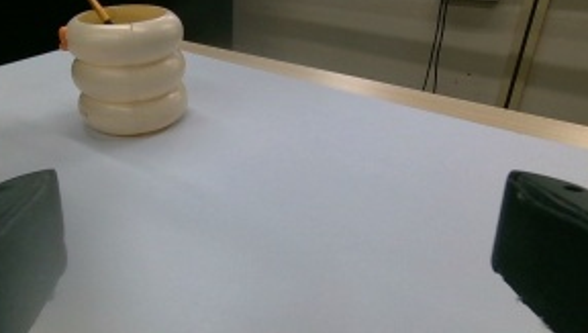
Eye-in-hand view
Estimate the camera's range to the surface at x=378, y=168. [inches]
13.8
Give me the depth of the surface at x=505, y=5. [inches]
52.8
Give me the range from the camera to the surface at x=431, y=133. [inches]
15.9
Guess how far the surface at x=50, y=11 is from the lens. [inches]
36.1
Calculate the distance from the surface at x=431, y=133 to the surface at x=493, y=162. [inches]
2.3
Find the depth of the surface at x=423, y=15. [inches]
56.9
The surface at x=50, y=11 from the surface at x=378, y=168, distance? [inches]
35.5
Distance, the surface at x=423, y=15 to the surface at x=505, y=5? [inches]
8.8
